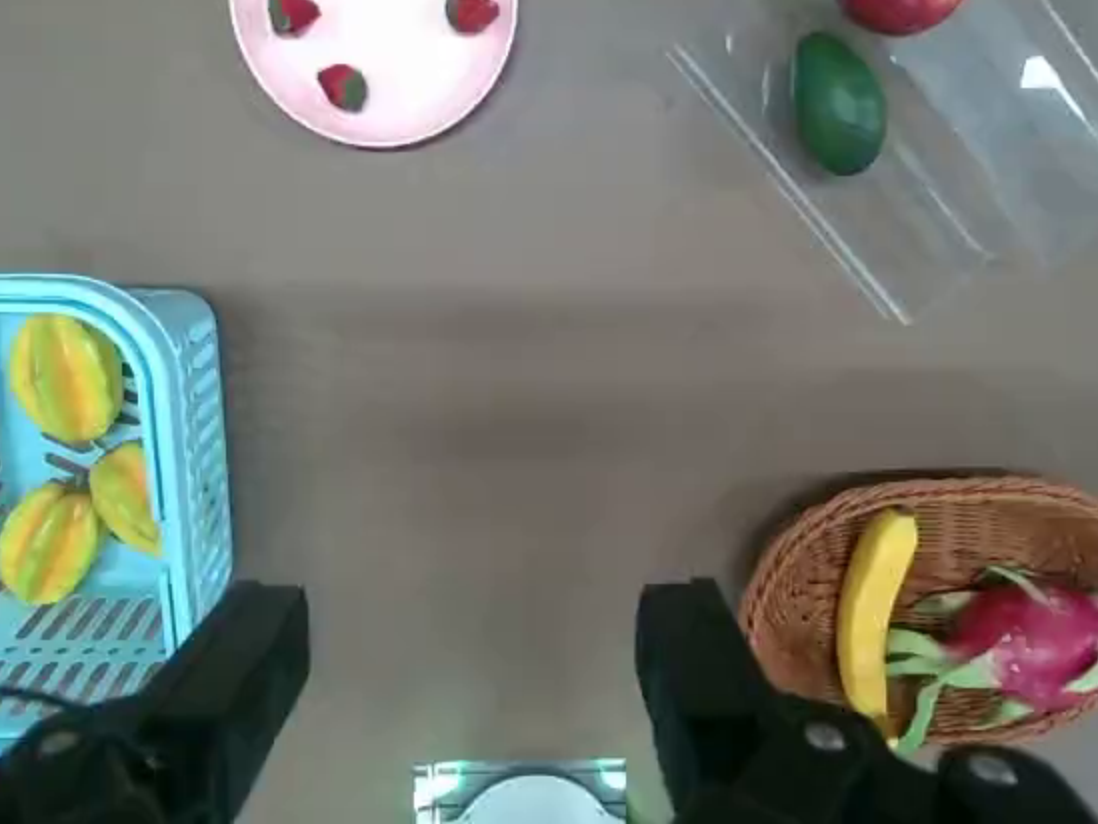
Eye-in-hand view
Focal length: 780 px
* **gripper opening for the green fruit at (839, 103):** 6 cm
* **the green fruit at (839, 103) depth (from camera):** 50 cm
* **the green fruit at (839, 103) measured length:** 9 cm
